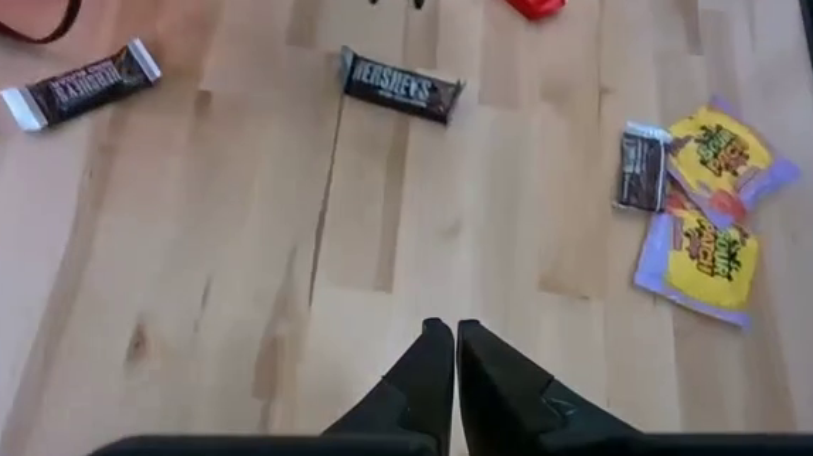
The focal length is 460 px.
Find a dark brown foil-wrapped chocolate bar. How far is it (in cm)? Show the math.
Location: (424, 97)
Opposite edges: (341, 69), (455, 104)
Size in the image = √((455 − 341)² + (104 − 69)²) = 119 px
Physical size ≈ 7.6 cm
Depth = focal length × physical size / size in the image = 460 × 7.6 / 119 = 29.4 cm
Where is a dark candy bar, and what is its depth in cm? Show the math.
Location: (640, 193)
Opposite edges: (622, 165), (665, 170)
Size in the image = √((665 − 622)² + (170 − 165)²) = 43 px
Physical size ≈ 2.9 cm
Depth = focal length × physical size / size in the image = 460 × 2.9 / 43 = 31.0 cm
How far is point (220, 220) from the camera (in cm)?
25.9
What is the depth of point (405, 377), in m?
0.075
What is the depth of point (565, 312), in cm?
27.5
